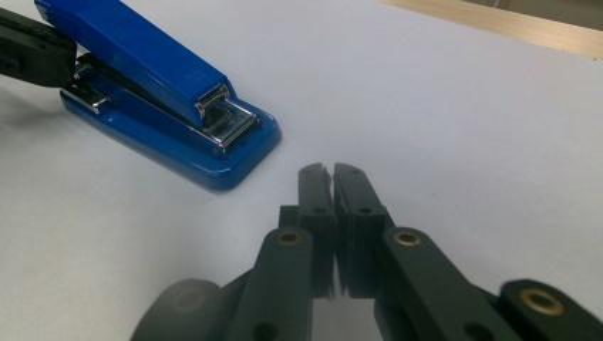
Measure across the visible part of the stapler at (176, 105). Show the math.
True size ~ 13.7 cm
Endpoints: (35, 21), (264, 157)
Apparent size = sqrt((264 - 35)**2 + (157 - 21)**2) = 266 px
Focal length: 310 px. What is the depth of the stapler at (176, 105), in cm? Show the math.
Distance from the camera = focal length * true size / apparent size = 310 * 13.7 / 266 = 16.0 cm
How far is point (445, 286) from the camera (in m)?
0.052
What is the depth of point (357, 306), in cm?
10.9
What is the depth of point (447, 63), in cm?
20.6
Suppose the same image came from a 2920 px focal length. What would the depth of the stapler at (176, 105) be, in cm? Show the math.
Distance from the camera = focal length * true size / apparent size = 2920 * 13.7 / 266 = 150.4 cm
